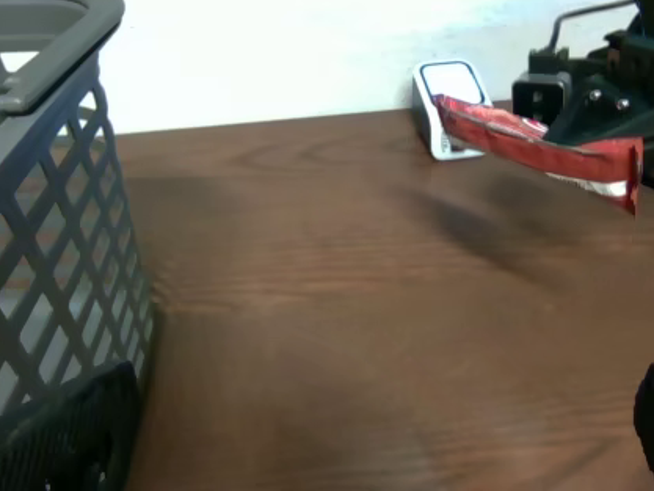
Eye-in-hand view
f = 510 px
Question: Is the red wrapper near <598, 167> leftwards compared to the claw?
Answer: No

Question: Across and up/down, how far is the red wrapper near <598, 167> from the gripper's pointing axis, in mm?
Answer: The in-plane displacement from the gripper axis to the red wrapper near <598, 167> amounts to 125 millimetres right and 36 millimetres down.

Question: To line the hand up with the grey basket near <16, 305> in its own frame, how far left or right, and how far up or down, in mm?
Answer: Move the gripper 154 millimetres left and 57 millimetres down.

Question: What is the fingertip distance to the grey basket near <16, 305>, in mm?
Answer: It's 192 millimetres.

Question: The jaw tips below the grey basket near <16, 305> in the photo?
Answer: Yes.

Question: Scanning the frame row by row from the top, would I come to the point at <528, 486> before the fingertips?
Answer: No.

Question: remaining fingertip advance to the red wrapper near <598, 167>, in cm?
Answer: Estimated 20.8 centimetres.

